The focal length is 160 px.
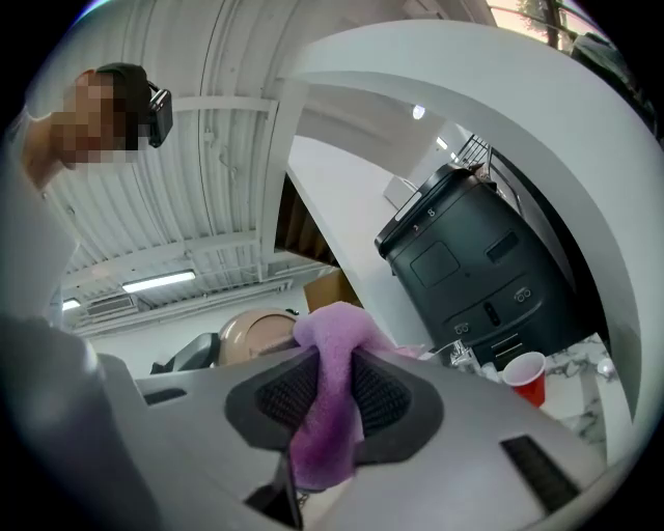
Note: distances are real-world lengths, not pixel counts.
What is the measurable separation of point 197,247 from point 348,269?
2.206 m

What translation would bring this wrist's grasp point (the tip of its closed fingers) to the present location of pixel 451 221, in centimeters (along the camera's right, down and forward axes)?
(40.6, -22.2, 34.1)

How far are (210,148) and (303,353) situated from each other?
198.2 cm

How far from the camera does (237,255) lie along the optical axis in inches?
100.11

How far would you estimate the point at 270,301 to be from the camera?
353.5 cm

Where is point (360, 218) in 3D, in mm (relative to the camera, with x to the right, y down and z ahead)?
(210, -418, 1193)

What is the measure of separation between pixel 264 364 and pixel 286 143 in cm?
175.1

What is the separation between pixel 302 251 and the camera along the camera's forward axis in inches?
108.63

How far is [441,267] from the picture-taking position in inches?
19.30

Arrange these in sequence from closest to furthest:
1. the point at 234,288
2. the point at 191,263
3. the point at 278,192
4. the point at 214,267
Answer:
the point at 278,192 < the point at 191,263 < the point at 214,267 < the point at 234,288

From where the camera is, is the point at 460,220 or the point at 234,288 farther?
the point at 234,288

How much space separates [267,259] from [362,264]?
2196 mm

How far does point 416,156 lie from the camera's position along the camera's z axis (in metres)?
3.832

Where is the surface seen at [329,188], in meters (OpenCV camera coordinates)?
(-0.040, -0.746, 1.314)

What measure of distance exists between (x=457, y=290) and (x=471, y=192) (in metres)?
0.338

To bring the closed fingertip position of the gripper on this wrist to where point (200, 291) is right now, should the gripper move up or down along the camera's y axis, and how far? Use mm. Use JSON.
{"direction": "down", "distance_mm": 391}

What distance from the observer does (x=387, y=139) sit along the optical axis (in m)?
3.155

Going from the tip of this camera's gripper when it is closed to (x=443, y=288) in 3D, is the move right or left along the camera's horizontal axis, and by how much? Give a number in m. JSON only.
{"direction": "right", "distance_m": 0.395}

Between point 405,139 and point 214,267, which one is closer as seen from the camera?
point 214,267

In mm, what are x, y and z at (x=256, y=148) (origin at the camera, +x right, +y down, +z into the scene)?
(-817, -1300, 1321)

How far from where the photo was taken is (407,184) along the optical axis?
152.3cm

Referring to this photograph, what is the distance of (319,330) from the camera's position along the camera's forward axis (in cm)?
10.6

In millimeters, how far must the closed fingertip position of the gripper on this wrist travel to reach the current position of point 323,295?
750

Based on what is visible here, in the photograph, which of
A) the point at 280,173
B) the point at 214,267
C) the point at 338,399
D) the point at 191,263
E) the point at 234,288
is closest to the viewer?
the point at 338,399

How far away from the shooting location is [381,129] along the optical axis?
9.405 feet

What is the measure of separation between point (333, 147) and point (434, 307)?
3.156 m

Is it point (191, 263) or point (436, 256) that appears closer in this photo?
point (436, 256)
